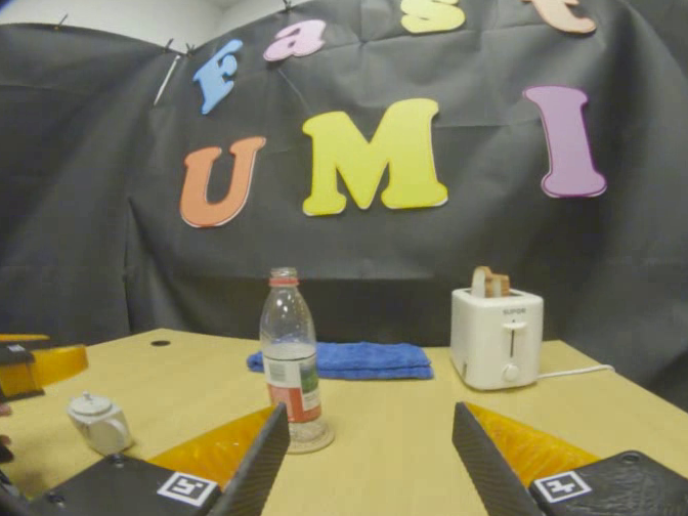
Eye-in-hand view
Q1. Distance of the spot at pixel (x=591, y=161) from the lens in cm? Leave out the unit.
A1. 52.3

Q2. Between the spot at pixel (x=298, y=174) and the spot at pixel (x=184, y=118), which is at greater depth?
A2. spot at pixel (x=184, y=118)

Q3. need distance the spot at pixel (x=591, y=161) to the spot at pixel (x=499, y=238)
In cm, please. Leave out the unit.
A3. 29.5

Q4. From where this photo was taken, how far away is the spot at pixel (x=530, y=128) in cm? Leave out the unit.
A4. 58.8

